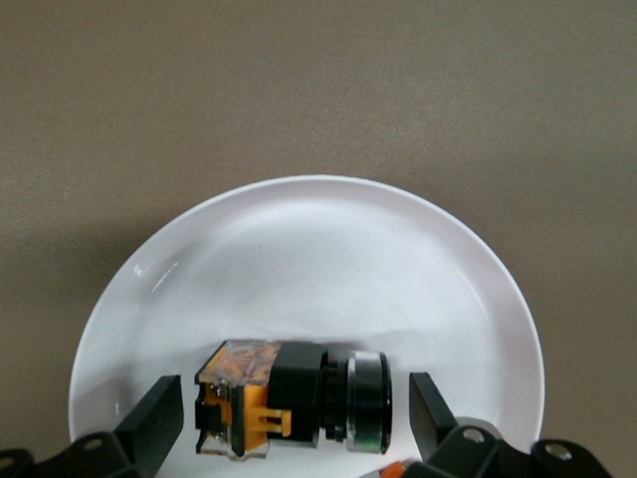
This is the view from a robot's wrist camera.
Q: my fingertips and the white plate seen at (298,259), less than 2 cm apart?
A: No.
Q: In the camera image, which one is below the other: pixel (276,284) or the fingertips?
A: The fingertips.
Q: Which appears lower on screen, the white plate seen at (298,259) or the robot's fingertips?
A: The robot's fingertips.
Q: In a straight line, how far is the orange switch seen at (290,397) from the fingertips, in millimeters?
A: 35 mm.
